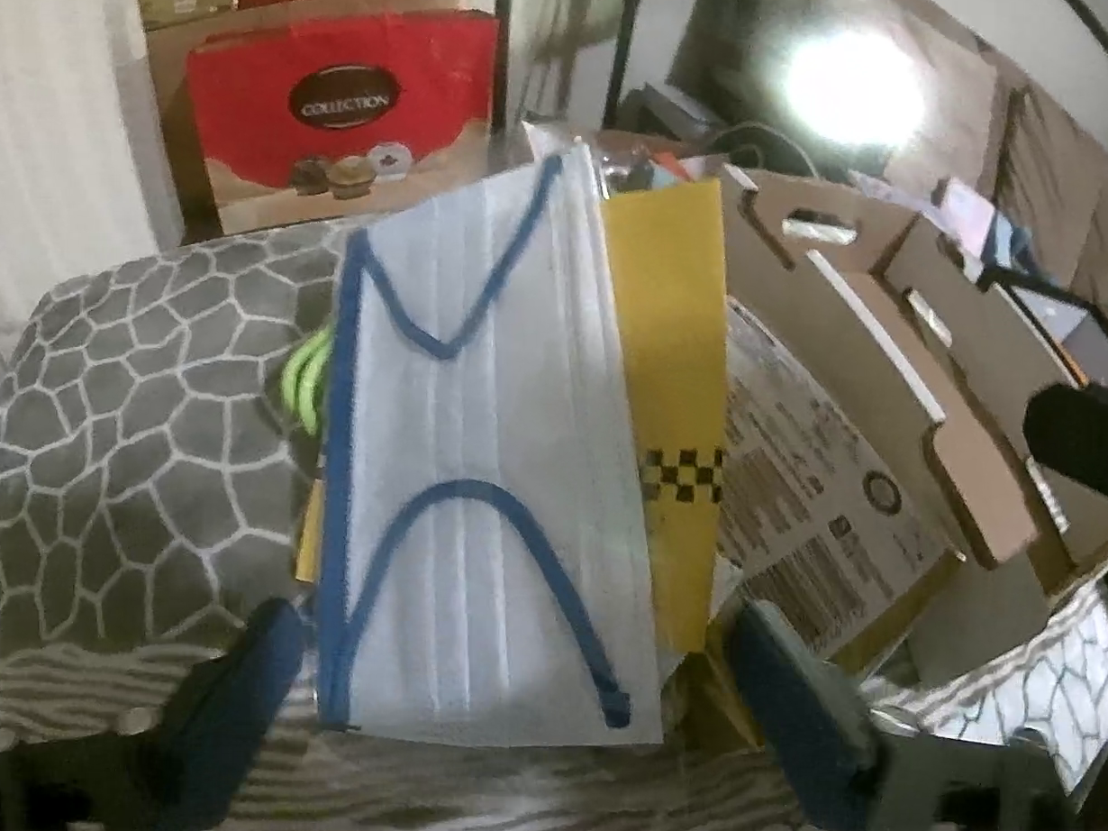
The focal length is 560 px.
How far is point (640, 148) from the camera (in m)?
0.656
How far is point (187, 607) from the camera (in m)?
0.155
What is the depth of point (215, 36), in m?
0.412
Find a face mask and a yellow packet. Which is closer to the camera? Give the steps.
Face mask: at (485, 449), depth ≈ 14.3 cm
Yellow packet: at (687, 413), depth ≈ 12.2 cm
Compare the depths: 12.2 < 14.3
Closer: yellow packet
